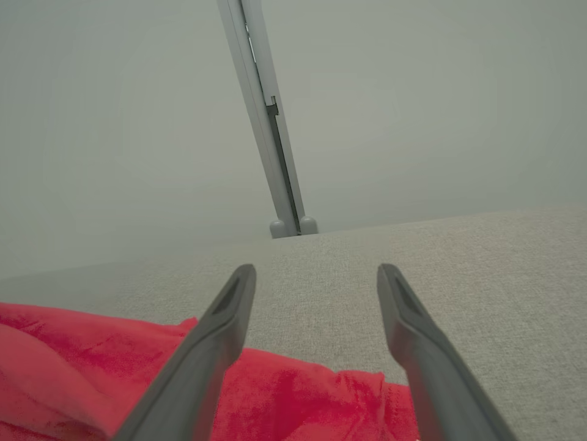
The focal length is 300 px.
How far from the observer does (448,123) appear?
0.57 m

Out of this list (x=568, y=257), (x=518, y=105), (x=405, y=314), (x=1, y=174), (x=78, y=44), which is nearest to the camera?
(x=405, y=314)

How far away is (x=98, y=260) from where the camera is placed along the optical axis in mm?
849

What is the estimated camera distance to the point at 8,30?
0.60 meters

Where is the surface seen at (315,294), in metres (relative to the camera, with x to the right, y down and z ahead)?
(0.019, 0.066, 0.264)

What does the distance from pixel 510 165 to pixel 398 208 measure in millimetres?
233

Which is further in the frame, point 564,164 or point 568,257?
point 564,164

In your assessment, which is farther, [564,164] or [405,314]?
[564,164]

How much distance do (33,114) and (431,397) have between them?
888mm

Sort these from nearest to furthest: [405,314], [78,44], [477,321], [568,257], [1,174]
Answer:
[405,314] → [477,321] → [568,257] → [78,44] → [1,174]

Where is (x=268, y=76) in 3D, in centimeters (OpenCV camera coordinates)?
(-4.6, -26.7, 58.7)

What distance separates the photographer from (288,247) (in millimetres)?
365

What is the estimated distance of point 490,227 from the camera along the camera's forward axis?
314 mm

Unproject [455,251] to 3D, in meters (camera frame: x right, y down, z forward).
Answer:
(0.157, 0.030, 0.284)

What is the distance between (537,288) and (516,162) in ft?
1.59

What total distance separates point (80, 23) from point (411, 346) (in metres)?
0.77

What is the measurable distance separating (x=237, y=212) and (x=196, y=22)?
0.37 metres

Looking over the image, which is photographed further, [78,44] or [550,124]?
[78,44]

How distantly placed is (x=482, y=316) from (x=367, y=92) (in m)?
0.48

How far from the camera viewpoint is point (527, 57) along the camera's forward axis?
0.51m

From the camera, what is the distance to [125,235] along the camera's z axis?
0.80 metres

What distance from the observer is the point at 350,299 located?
0.25m

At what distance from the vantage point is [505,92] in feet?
1.76
